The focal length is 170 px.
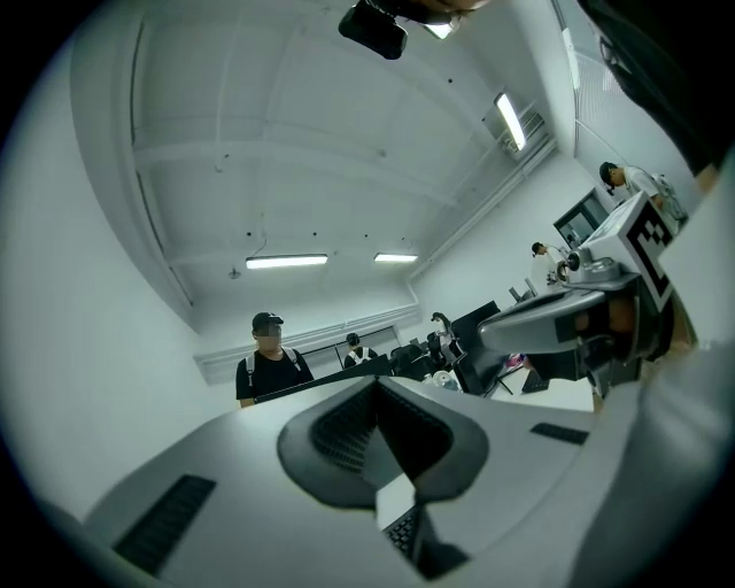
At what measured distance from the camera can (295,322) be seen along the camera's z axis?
3.29 m

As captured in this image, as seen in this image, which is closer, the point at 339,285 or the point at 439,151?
the point at 439,151

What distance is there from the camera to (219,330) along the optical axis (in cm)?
253.7

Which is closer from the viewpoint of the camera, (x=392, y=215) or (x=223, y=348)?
(x=223, y=348)

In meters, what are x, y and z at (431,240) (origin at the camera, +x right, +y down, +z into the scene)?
(1.676, -1.350, 4.366)

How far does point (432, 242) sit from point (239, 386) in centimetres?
469.5

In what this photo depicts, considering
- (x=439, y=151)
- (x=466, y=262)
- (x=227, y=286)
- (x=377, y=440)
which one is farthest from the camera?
(x=466, y=262)

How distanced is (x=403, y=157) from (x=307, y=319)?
3.39 metres

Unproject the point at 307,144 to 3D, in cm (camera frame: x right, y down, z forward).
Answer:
(-71.9, -172.6, 159.5)

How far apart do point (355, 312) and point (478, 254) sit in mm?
3102

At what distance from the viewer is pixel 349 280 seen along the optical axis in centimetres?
433.3

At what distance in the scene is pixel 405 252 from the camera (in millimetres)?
4424

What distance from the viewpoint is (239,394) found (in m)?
0.87

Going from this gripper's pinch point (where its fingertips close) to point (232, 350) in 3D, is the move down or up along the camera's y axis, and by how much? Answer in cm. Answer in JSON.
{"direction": "down", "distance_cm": 95.6}

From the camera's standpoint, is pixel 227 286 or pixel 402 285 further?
pixel 402 285

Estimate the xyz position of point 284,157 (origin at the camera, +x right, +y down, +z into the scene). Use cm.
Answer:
(-93.6, -148.0, 151.9)

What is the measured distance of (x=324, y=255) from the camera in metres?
2.62

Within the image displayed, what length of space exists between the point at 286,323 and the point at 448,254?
4024 mm

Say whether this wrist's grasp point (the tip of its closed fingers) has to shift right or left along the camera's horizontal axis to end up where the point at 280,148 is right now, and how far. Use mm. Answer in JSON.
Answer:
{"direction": "left", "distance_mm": 948}

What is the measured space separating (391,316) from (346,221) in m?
2.56

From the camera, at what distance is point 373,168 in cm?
207.8

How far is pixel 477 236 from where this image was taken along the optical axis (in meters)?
3.38

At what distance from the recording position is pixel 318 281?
155.96 inches

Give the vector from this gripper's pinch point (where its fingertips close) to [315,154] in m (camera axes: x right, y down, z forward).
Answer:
(-0.623, -1.633, 1.528)

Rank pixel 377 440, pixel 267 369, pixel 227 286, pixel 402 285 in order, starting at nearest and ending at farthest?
pixel 377 440
pixel 267 369
pixel 227 286
pixel 402 285

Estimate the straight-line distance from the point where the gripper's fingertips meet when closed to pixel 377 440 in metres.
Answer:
0.61

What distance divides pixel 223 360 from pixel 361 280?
3.50 metres
